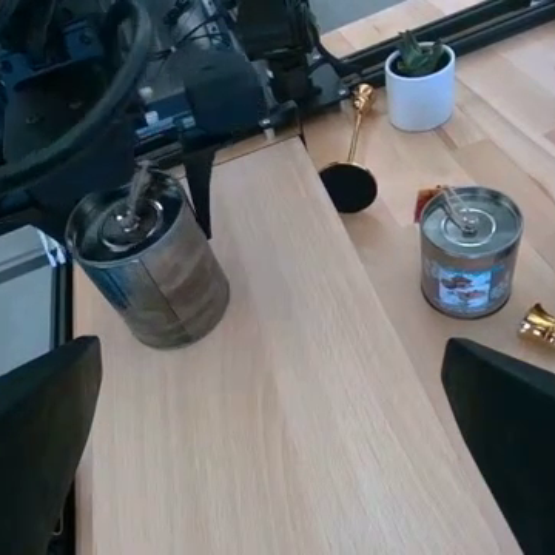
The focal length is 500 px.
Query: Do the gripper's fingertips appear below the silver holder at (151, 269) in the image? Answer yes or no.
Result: yes
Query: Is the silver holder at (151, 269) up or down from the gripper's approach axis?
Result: down
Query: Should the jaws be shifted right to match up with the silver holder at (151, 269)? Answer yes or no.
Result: no
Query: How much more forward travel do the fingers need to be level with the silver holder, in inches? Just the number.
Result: 6.5
